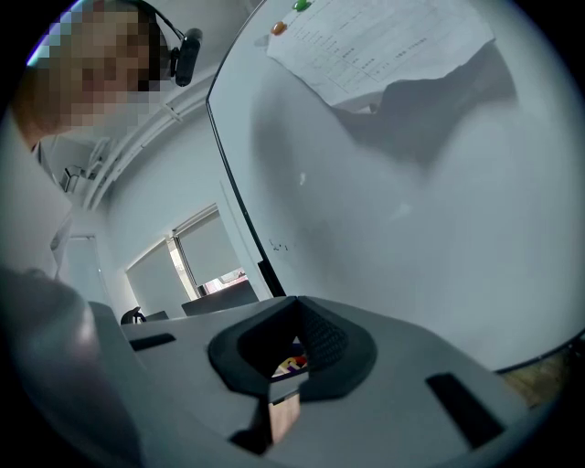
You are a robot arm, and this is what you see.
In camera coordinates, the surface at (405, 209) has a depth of 11.0 cm.
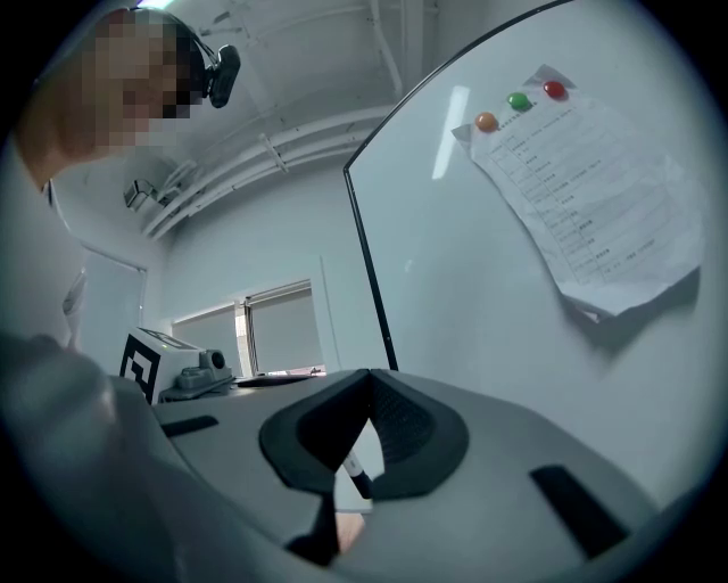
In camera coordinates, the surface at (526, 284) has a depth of 15.0 cm.
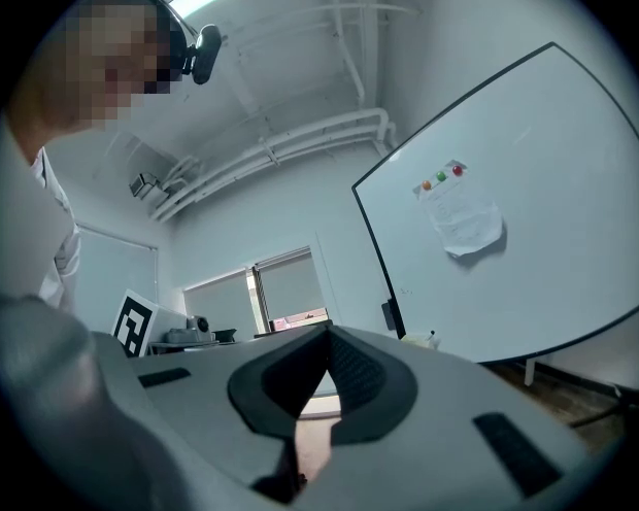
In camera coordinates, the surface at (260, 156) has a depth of 157.0 cm.
